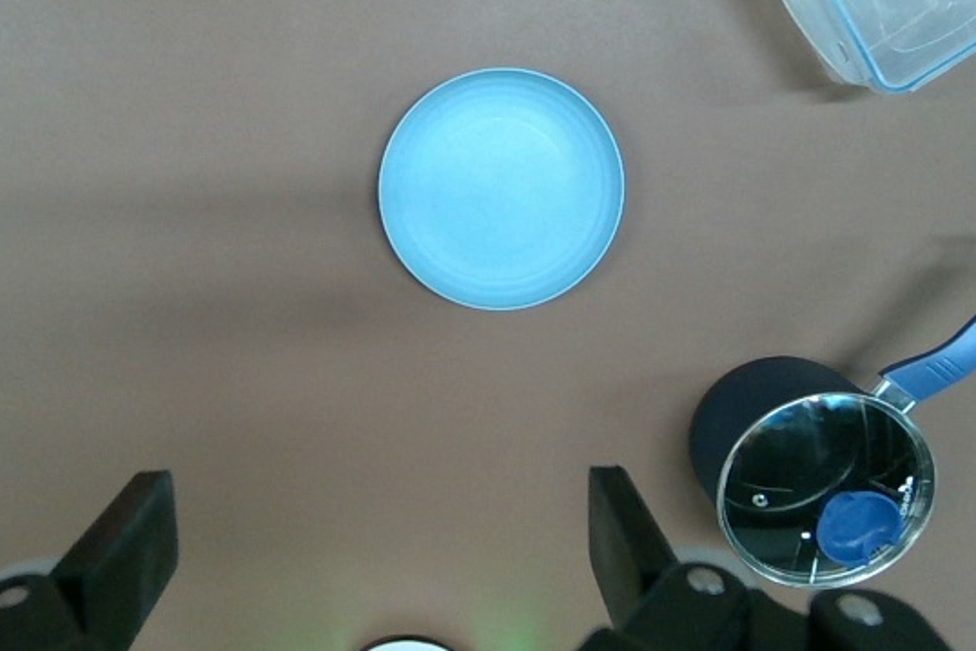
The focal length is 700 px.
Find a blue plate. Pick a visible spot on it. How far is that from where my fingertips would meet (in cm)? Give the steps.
Where the fingertips would meet: at (384, 477), depth ≈ 16.4 cm
Blue plate: at (501, 182), depth ≈ 58.4 cm
Forward = object depth − fingertip depth = 58.4 − 16.4 = 42.0 cm
Right of the fingertips ≈ 7.0 cm
Down from the fingertips ≈ -9.3 cm
Distance = √(forward² + right² + down²) = √(42.0² + 7.0² + (-9.3)²) = 43.6 cm
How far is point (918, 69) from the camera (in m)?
0.49
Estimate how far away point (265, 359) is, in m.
0.62
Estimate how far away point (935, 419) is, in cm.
61.6
